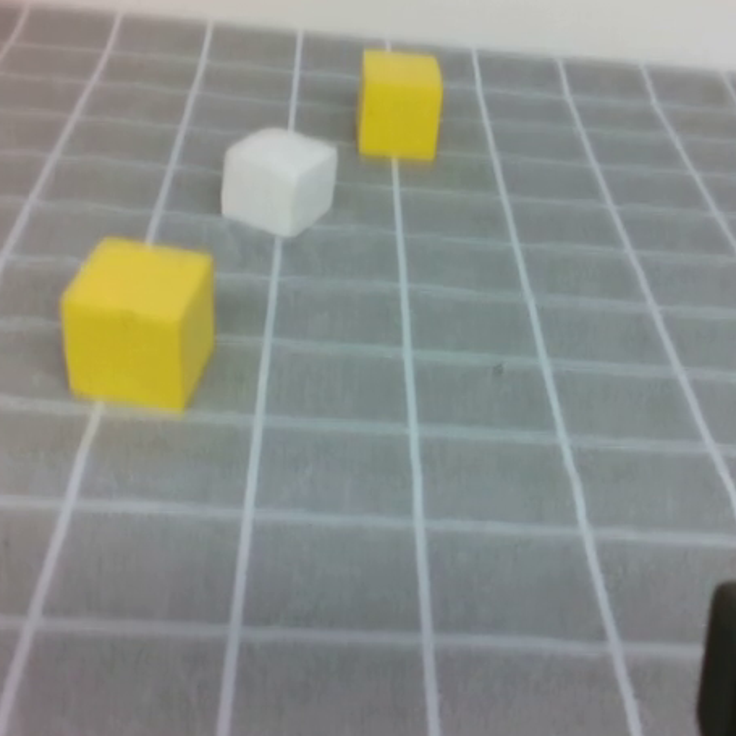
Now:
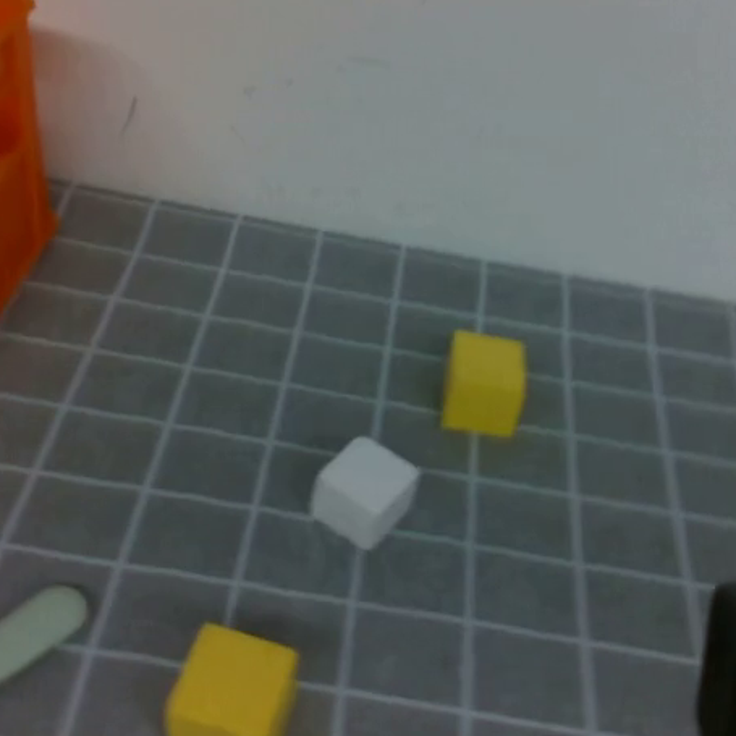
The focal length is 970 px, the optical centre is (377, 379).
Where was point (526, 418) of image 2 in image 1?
[446, 146]
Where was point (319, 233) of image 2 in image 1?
[210, 22]
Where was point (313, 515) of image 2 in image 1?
[224, 213]
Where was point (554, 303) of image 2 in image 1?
[463, 68]
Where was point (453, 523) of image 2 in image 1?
[379, 218]
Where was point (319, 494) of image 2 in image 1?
[228, 176]
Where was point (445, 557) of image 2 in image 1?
[372, 241]
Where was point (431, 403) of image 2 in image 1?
[344, 138]
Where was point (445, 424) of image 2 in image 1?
[361, 152]
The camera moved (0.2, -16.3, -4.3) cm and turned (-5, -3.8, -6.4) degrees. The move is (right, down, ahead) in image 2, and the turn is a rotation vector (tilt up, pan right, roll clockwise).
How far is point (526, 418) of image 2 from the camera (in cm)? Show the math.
Match in image 1: (446, 146)
Lens distortion: small
Corrected for the turn = (446, 146) rotated by (5, 3.8, 6.4) degrees = (545, 65)
Disparity in y = 65 - 418 = -353 px
Pixels from centre = 65 - 379 = -314 px
Depth = (focal length · move down - pixels from centre · move ahead) / disparity = (970 · (-16.3) - (-314) · (-4.3)) / (-353) = (-15811 - 1350.2) / (-353) = -17161.2 / (-353) = 48.6 cm
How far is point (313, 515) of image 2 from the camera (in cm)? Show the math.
Match in image 1: (224, 213)
Lens distortion: small
Corrected for the turn = (224, 213) rotated by (5, 3.8, 6.4) degrees = (311, 113)
Disparity in y = 113 - 515 = -402 px
Pixels from centre = 113 - 379 = -266 px
Depth = (focal length · move down - pixels from centre · move ahead) / disparity = (970 · (-16.3) - (-266) · (-4.3)) / (-402) = (-15811 - 1143.8) / (-402) = -16954.8 / (-402) = 42.2 cm
